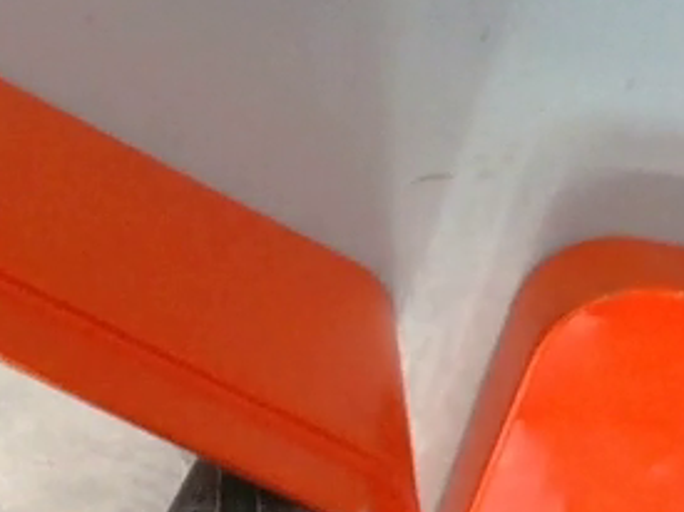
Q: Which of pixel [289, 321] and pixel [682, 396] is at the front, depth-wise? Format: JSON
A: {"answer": "pixel [289, 321]"}
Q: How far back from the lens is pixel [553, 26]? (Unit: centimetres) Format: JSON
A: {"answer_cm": 15.5}
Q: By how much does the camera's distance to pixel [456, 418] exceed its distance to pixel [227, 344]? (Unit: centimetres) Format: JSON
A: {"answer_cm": 5.7}
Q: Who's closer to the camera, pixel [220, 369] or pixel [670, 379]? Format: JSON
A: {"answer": "pixel [220, 369]"}
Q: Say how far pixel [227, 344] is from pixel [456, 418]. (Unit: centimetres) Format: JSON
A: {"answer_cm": 6.8}
